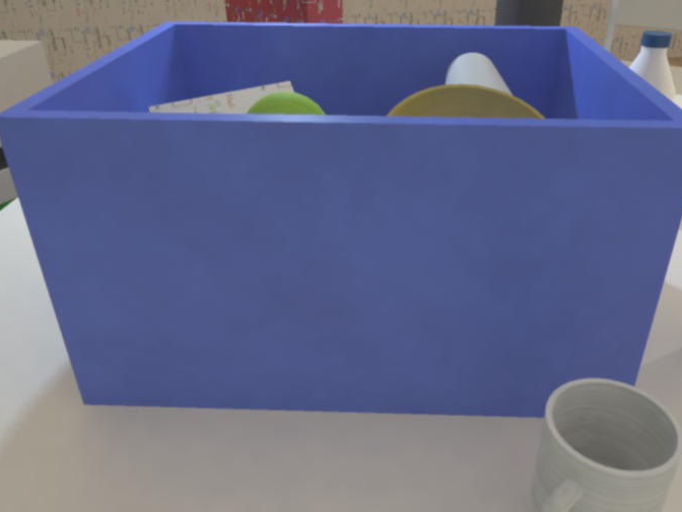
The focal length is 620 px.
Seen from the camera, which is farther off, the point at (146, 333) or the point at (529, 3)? Measured from the camera, the farther of the point at (146, 333) and the point at (529, 3) is the point at (529, 3).
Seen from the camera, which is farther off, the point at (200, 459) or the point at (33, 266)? Measured from the camera, the farther of the point at (200, 459) and the point at (33, 266) is the point at (33, 266).
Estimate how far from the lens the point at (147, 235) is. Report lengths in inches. From the viewpoint of this photo, the point at (147, 235) is 15.6 inches away.
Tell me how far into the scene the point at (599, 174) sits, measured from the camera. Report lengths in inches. The photo places the point at (599, 174) at a depth of 13.7 inches.
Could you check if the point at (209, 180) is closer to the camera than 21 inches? yes
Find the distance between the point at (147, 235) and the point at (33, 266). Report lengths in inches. Going straight from the point at (147, 235) to the point at (33, 266) covers 12.7 inches.
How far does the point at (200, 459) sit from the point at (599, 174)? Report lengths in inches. The point at (599, 174) and the point at (200, 459) are 12.4 inches apart.
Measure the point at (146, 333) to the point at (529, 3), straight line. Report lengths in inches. The actual distance between the point at (146, 333) and the point at (529, 3) is close to 25.0 inches.
